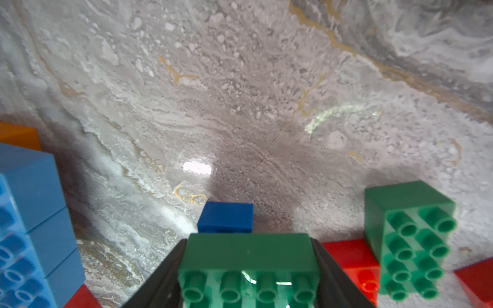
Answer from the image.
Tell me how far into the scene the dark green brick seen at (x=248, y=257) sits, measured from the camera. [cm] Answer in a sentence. Relative to the camera, the dark green brick seen at (x=248, y=257) sits at a depth of 8.0 centimeters.
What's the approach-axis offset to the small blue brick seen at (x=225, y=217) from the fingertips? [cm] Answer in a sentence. Counting only the direction the gripper points, the small blue brick seen at (x=225, y=217) is ahead of the jaw tips by 1.4 centimeters.
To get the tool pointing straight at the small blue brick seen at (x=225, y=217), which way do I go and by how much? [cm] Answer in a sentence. The sideways and vertical offset from the gripper's axis to the small blue brick seen at (x=225, y=217) is 1.4 centimeters to the left and 0.9 centimeters up.
